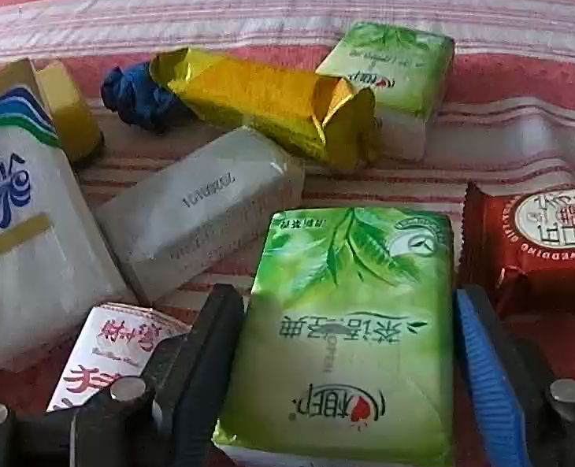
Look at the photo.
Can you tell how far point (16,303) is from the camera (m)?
Approximately 0.124 m.
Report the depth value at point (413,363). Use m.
Approximately 0.100 m.
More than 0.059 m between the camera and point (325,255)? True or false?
True.
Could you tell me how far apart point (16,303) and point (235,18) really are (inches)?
Approximately 9.2 in.
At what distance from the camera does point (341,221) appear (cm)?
Approximately 13.3 cm.
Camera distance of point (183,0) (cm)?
Approximately 32.3 cm.
